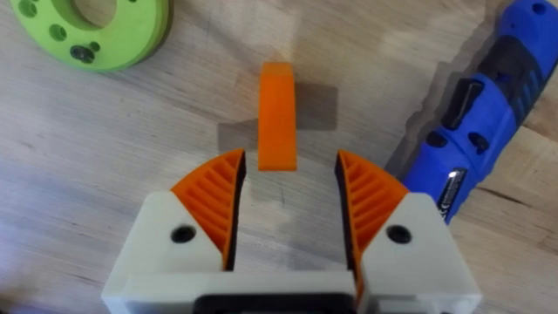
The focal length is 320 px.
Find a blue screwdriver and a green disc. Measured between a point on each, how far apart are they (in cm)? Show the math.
Blue screwdriver: pixel (488, 131), depth ≈ 21.3 cm
Green disc: pixel (97, 30), depth ≈ 19.7 cm
Gap in the image plane ≈ 26.0 cm
Depth gap = 21.3 - 19.7 = 1.6 cm
Total distance = sqrt(gap in the image plane^2 + depth gap^2) = sqrt(26.0^2 + 1.6^2) = 26.0 cm
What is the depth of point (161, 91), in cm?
23.4
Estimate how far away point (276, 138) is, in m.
0.166
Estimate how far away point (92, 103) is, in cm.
23.6
